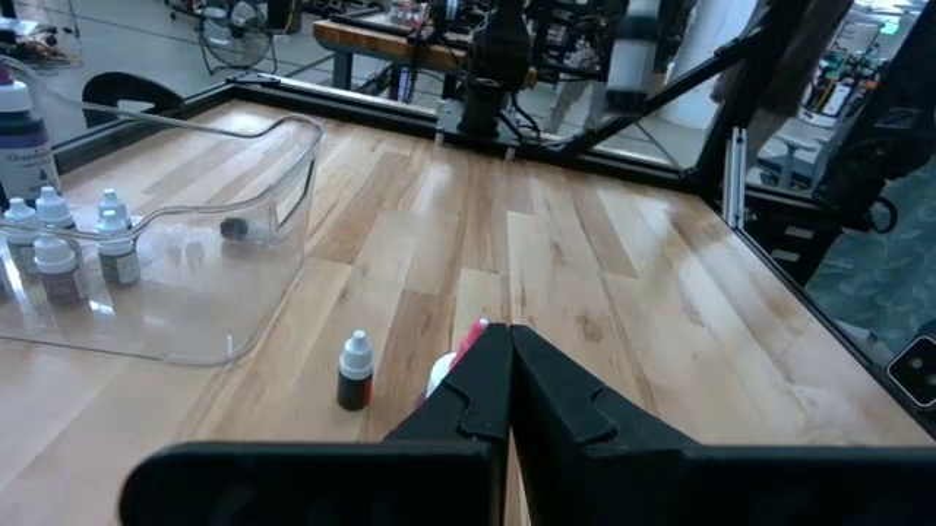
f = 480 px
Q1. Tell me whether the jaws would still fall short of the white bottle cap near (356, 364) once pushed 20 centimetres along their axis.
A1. no

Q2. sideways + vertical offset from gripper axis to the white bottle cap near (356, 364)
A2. 7.3 centimetres left, 8.1 centimetres down

